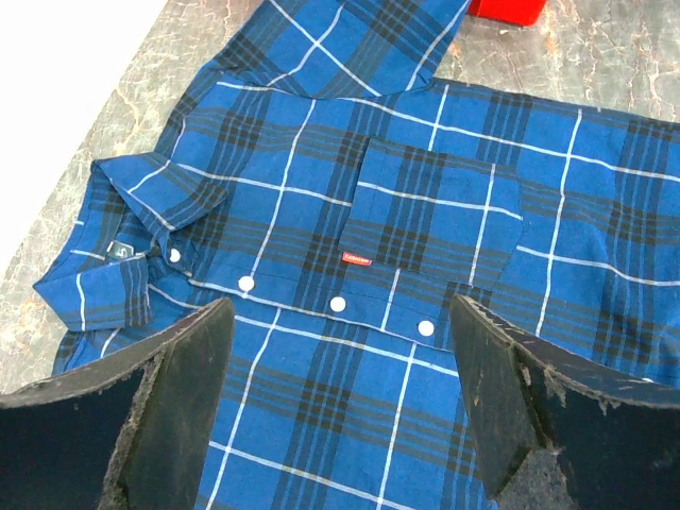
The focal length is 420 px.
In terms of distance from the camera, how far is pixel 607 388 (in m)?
0.073

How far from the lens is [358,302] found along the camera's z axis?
35.4 cm

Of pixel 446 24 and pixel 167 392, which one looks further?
pixel 446 24

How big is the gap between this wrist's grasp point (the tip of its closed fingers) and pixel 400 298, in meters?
0.210

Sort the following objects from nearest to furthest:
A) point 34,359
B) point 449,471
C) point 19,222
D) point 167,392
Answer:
point 167,392 < point 449,471 < point 34,359 < point 19,222

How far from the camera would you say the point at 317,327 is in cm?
35.1

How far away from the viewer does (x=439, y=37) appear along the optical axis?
1.278 ft

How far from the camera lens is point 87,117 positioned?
1.456ft

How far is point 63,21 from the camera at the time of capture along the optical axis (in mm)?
406

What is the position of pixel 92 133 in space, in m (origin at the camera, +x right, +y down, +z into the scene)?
(-0.269, -0.131, 0.437)

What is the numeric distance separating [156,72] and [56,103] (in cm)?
10.5

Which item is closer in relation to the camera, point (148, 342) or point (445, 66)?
point (148, 342)

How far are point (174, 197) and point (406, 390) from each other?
0.868 feet

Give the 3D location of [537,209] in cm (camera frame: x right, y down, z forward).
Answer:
(17.1, -4.2, 37.1)

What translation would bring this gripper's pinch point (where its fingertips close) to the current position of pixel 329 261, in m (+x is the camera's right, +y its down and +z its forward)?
(-0.012, -0.014, 0.219)

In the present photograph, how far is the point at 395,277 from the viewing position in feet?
1.184

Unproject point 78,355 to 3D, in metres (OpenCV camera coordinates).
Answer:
(-0.225, 0.083, 0.345)

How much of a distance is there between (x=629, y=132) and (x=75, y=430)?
462 mm

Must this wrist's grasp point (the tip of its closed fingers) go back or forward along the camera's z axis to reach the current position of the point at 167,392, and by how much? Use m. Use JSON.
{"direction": "back", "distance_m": 0.055}

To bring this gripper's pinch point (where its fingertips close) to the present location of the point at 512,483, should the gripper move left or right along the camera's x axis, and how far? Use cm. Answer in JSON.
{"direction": "right", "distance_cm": 4.0}

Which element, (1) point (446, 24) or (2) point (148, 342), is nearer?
(2) point (148, 342)

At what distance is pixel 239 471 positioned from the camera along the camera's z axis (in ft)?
1.032

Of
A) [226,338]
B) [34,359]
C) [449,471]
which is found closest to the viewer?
[226,338]

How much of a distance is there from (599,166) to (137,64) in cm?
49.3

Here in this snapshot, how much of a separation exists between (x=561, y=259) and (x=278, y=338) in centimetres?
25.0

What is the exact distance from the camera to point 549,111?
0.393 meters

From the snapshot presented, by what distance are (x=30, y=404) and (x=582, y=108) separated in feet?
1.516
